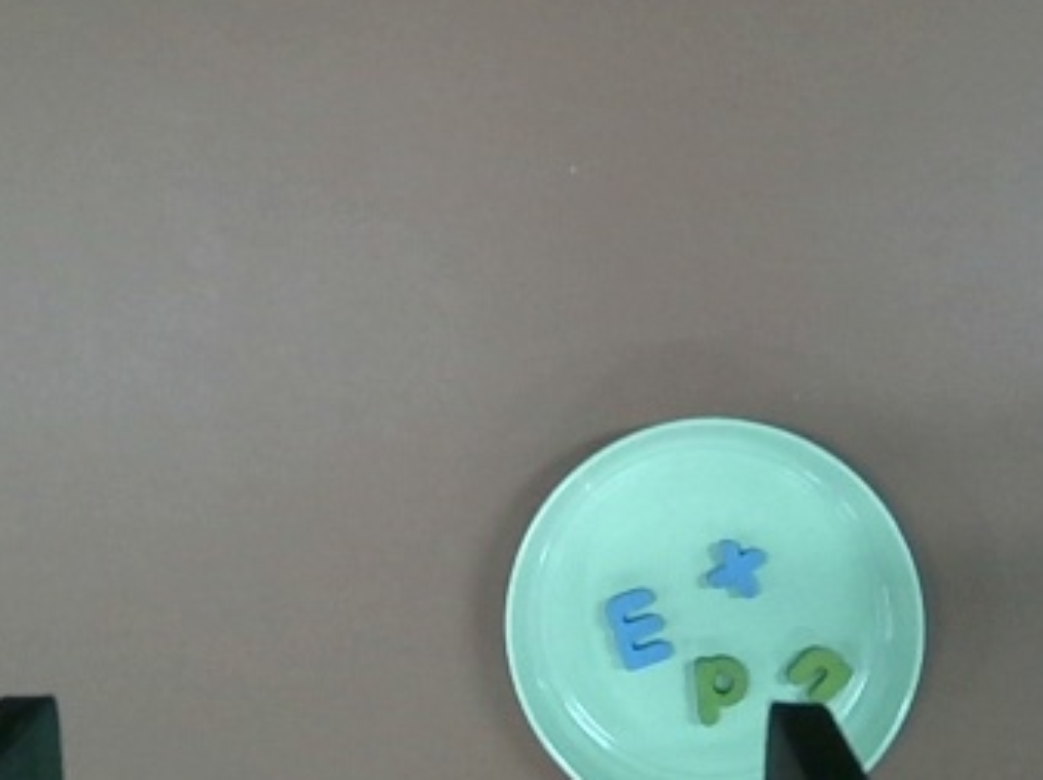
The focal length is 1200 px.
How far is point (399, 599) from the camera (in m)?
0.607
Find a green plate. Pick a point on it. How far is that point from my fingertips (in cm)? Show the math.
Where the fingertips would meet: at (413, 770), depth ~ 16.4 cm
Green plate: at (714, 574), depth ~ 59.3 cm
Forward = object depth - fingertip depth = 59.3 - 16.4 = 42.9 cm
Right of the fingertips ~ 12.3 cm
Down from the fingertips ~ 6.5 cm
Distance = sqrt(forward**2 + right**2 + down**2) = sqrt(42.9**2 + 12.3**2 + 6.5**2) = 45.1 cm
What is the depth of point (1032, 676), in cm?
59.3
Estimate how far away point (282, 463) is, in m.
0.612
